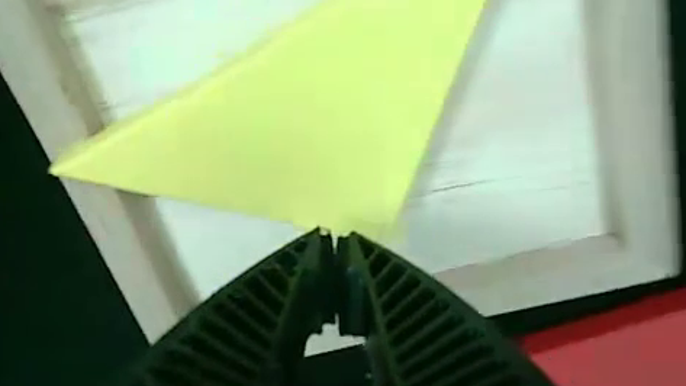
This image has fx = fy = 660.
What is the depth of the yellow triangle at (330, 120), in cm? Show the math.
True size ≈ 4.8 cm
Edge pixels: (279, 31), (391, 224)
Size in the image = √((391 − 279)² + (224 − 31)²) = 223 px
Distance from the camera = focal length × true size / size in the image = 660 × 4.8 / 223 = 14.2 cm
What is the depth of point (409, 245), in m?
0.150
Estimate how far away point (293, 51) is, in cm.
12.9
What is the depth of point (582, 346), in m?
0.159
